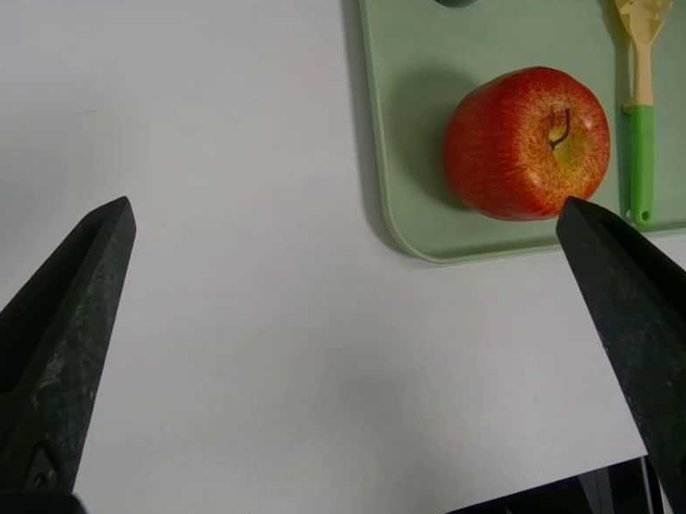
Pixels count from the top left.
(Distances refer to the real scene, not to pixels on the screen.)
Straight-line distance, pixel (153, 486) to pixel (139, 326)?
It comes to 7.9 centimeters.
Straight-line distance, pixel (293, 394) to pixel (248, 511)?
It comes to 6.3 centimeters.
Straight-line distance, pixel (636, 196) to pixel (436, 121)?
It comes to 14.4 centimeters.
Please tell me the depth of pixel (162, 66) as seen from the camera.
The depth is 27.8 centimeters.
